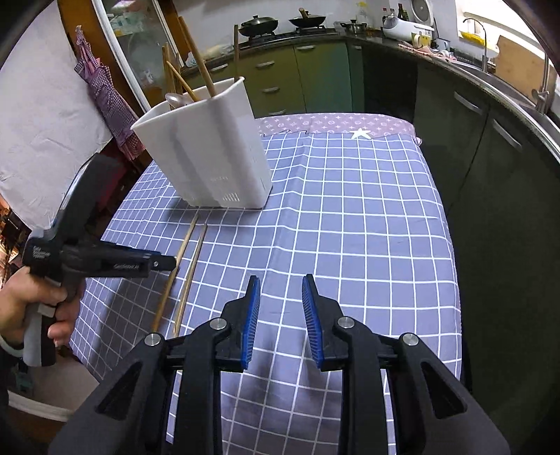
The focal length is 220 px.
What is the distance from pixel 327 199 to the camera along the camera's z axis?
26.7 cm

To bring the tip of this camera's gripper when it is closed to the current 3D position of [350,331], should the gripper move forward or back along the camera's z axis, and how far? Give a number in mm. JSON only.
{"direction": "back", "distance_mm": 56}

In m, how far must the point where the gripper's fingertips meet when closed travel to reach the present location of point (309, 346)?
0.086

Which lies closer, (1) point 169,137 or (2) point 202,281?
(1) point 169,137

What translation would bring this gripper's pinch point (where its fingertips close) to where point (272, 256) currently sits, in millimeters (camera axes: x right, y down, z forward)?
(-8, -9, 108)

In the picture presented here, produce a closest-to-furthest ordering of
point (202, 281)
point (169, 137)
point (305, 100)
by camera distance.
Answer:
1. point (169, 137)
2. point (202, 281)
3. point (305, 100)

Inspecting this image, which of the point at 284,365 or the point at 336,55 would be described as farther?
the point at 336,55

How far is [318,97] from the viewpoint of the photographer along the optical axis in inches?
58.45

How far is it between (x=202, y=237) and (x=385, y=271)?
0.227 meters

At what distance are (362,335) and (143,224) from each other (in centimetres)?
37.9

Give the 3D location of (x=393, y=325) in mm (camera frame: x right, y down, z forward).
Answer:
(107, 87, 166)

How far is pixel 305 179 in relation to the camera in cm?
29.6

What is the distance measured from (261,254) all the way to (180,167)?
14.6 cm

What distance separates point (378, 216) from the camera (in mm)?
236

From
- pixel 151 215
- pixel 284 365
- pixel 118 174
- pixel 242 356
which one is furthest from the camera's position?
pixel 118 174

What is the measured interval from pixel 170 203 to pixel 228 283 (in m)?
0.202

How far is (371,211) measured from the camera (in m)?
0.241

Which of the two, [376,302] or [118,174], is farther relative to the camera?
[118,174]

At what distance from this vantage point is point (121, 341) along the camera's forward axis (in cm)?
20.9

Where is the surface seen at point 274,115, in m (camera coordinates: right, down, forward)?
(-0.031, -0.961, 1.612)

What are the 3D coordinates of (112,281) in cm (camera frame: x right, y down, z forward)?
(-27.5, 8.3, 27.2)

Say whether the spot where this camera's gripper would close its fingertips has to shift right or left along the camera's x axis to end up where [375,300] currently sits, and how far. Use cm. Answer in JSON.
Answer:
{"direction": "right", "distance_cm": 9.2}

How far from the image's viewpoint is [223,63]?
1187 mm

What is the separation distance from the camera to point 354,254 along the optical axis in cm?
21.7

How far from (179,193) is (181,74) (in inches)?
61.85

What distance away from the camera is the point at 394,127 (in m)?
0.334

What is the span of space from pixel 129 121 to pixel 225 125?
122.5 cm
